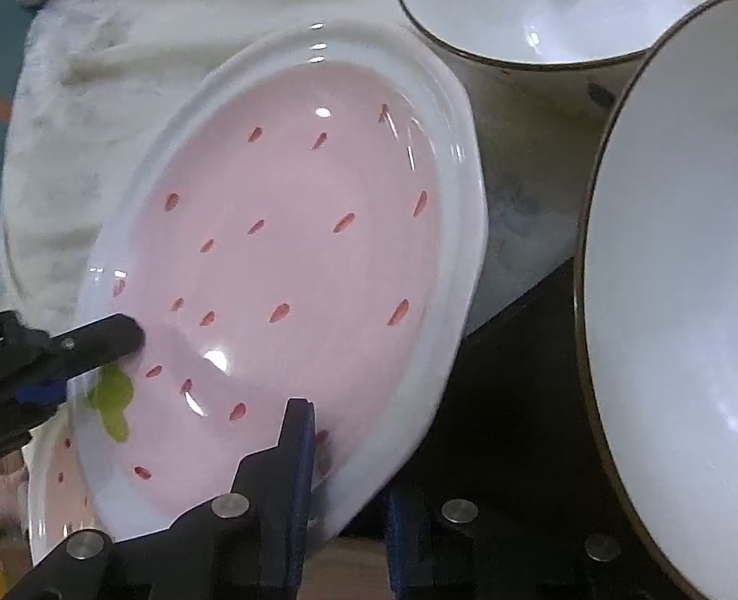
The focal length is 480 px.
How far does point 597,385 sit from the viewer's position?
0.067 m

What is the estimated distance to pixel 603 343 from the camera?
2.73 inches

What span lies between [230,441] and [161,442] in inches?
1.32

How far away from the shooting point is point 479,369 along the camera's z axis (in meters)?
0.138

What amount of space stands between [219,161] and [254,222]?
0.035 metres

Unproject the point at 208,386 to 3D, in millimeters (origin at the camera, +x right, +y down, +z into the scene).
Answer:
(-56, 30, 158)

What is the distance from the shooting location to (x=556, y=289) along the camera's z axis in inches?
5.05

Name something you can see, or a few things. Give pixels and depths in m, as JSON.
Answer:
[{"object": "pink strawberry-pattern plate", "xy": [301, 262], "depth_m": 0.148}]

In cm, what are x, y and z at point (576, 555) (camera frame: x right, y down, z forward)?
(3.5, 4.2, 6.5)

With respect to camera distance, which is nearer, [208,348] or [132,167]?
[208,348]

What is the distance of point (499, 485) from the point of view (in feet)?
0.421

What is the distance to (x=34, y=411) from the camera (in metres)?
0.153

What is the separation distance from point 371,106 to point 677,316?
0.331 feet

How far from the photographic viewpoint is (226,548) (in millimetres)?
67

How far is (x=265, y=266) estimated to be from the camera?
0.158m

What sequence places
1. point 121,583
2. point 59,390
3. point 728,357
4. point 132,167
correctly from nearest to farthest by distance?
point 121,583 → point 728,357 → point 59,390 → point 132,167

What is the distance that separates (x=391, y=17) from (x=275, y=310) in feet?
0.421

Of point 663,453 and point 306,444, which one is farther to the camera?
point 306,444
